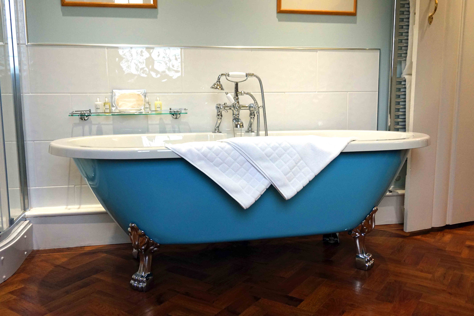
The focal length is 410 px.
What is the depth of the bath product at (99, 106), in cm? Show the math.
Endpoints: (98, 97), (99, 112)
True span ≈ 8.1 cm
Span in the image = √((99 - 98)² + (112 - 97)²) = 15 px
Distance = focal length · true span / span in the image = 410 · 8.1 / 15 = 221.4 cm
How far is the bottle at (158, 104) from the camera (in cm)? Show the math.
Endpoints: (157, 96), (158, 110)
True span ≈ 7.7 cm
Span in the image = √((158 - 157)² + (110 - 96)²) = 14 px
Distance = focal length · true span / span in the image = 410 · 7.7 / 14 = 225.5 cm
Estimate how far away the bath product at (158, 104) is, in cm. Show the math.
Endpoints: (158, 96), (158, 111)
True span ≈ 7.8 cm
Span in the image = 111 - 96 = 15 px
Distance = focal length · true span / span in the image = 410 · 7.8 / 15 = 213.2 cm
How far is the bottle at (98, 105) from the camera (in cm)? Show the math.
Endpoints: (98, 97), (99, 112)
True span ≈ 8.0 cm
Span in the image = √((99 - 98)² + (112 - 97)²) = 15 px
Distance = focal length · true span / span in the image = 410 · 8.0 / 15 = 218.7 cm
